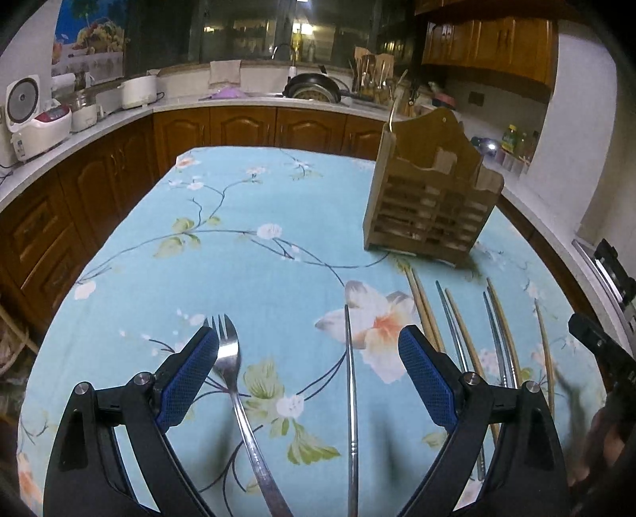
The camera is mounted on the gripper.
Prompt: Depth-wise, which is further back, the single metal chopstick seen at (350, 382) or the spot at pixel (336, 135)?
A) the single metal chopstick seen at (350, 382)
B) the spot at pixel (336, 135)
Response: B) the spot at pixel (336, 135)

Prompt: Which one is closer up, the table seen at (247, 255) or the steel fork seen at (235, 382)?
A) the table
B) the steel fork
Response: B) the steel fork

Prompt: Checking: how far is the wooden utensil holder seen at (431, 199) from my camera right now?
A) 23.1 cm
B) 15.2 cm
Response: A) 23.1 cm

